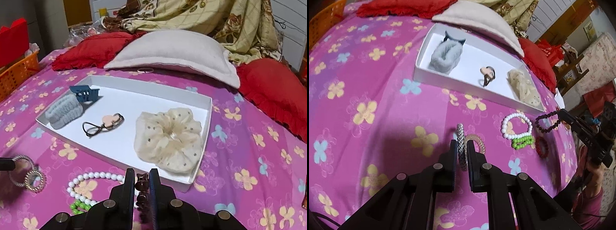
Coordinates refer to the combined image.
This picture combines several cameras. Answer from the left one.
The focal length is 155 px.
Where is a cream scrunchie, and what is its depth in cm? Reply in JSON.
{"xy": [168, 139], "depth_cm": 23.1}
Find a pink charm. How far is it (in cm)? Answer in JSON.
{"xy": [108, 120], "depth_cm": 30.3}
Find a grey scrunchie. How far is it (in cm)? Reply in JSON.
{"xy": [64, 113], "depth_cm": 29.9}
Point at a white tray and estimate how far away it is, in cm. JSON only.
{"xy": [208, 117], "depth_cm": 27.3}
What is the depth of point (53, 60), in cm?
66.4
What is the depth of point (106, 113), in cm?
33.2
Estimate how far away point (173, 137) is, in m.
0.24
